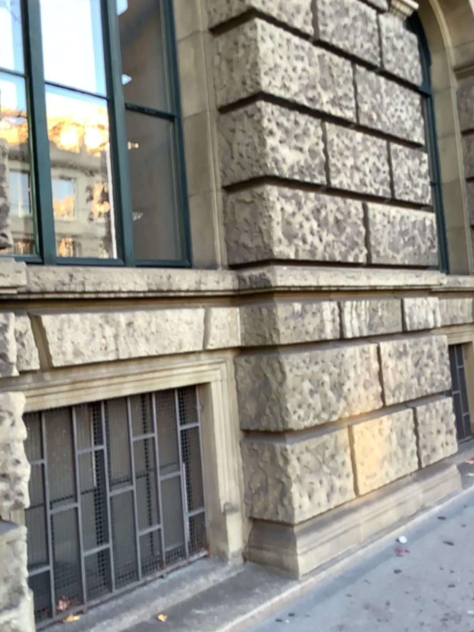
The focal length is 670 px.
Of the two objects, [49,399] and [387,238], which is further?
[387,238]

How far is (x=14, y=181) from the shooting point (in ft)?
8.72

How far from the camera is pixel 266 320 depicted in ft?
13.5

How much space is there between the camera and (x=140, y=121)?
4.76 meters

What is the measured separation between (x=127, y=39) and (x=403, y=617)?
400 centimetres

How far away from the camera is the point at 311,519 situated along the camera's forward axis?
4.14m

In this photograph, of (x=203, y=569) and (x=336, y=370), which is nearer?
(x=203, y=569)

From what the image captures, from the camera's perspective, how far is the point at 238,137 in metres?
4.00

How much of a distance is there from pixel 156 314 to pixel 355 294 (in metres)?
1.55

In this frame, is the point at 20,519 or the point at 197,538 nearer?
the point at 20,519

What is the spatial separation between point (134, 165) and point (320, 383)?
6.81 feet

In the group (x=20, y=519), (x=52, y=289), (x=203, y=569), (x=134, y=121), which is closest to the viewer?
(x=20, y=519)

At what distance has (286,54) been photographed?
13.7 ft

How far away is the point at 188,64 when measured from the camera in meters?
4.17

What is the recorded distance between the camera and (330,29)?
455 cm

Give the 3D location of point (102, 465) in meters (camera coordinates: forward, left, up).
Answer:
(3.51, 0.70, -0.78)

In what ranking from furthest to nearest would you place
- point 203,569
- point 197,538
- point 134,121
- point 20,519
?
point 134,121 → point 197,538 → point 203,569 → point 20,519

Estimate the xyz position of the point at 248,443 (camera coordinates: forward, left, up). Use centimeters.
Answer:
(404, -7, -76)

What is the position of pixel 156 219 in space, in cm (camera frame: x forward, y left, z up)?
(481, 59, 70)

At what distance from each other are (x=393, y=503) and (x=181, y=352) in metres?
1.96

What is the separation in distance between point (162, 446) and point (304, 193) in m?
1.78

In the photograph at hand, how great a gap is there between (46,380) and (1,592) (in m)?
0.89

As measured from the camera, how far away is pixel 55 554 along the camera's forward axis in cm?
327
